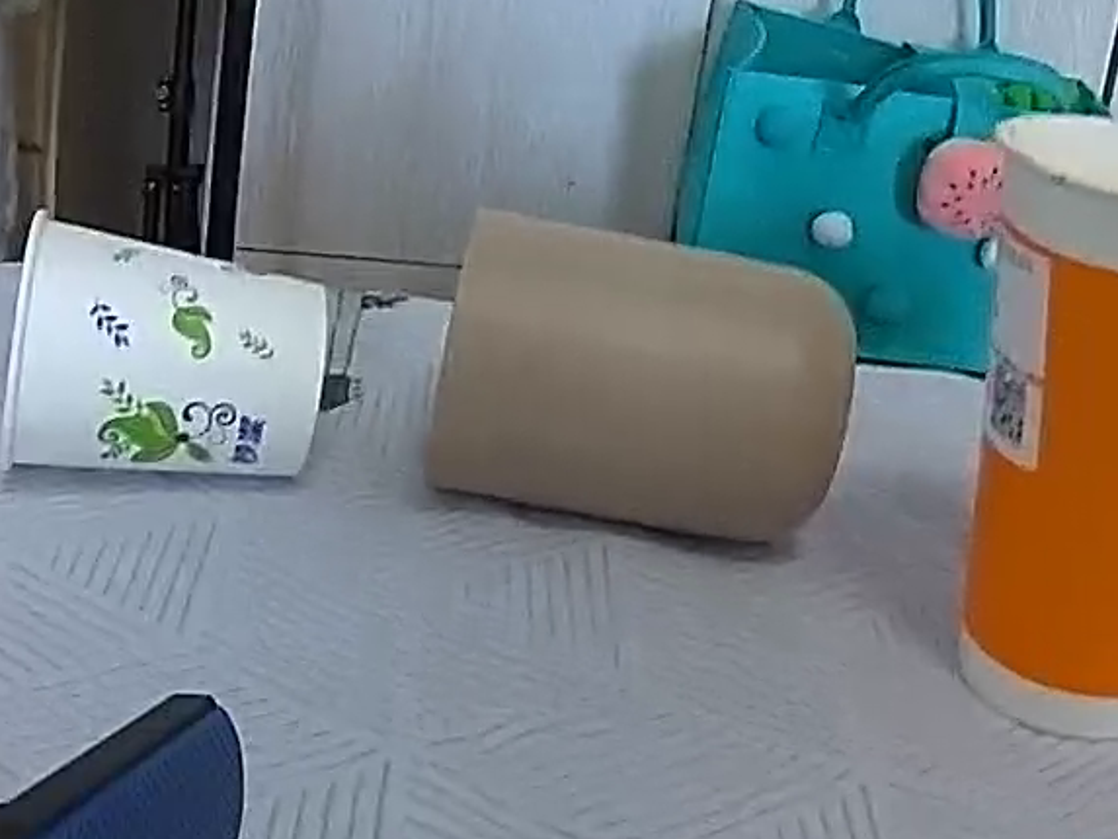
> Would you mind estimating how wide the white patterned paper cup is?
The white patterned paper cup is approximately 55 mm in width.
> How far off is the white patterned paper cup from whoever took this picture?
Relative to the camera, the white patterned paper cup sits at a depth of 336 mm.
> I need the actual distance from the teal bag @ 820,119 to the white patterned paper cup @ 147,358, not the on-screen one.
As the crow flies, the teal bag @ 820,119 to the white patterned paper cup @ 147,358 is 648 mm.
